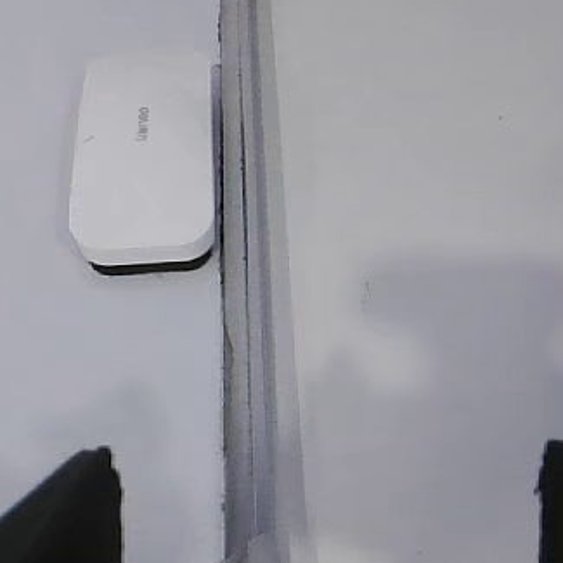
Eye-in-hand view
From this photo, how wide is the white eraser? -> around 6.0 cm
